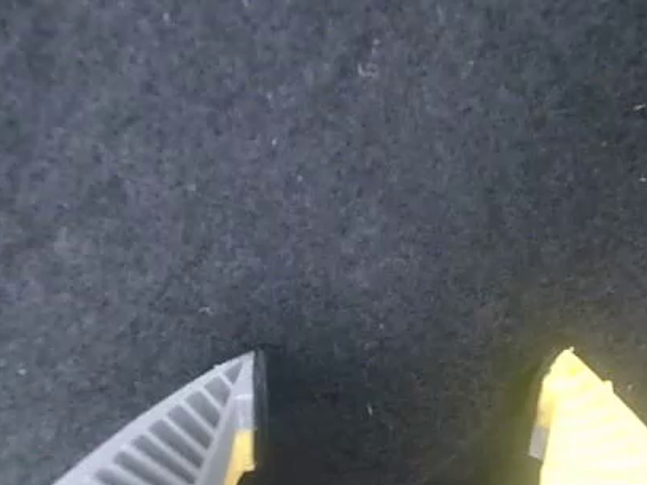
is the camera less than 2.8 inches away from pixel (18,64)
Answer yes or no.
No.

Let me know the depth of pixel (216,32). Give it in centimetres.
About 11.3 centimetres.

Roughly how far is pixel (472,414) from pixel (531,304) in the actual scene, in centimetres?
About 2.4 centimetres.

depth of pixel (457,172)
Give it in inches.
About 4.9 inches.

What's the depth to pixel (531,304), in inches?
About 5.2 inches.

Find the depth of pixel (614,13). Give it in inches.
About 4.8 inches.

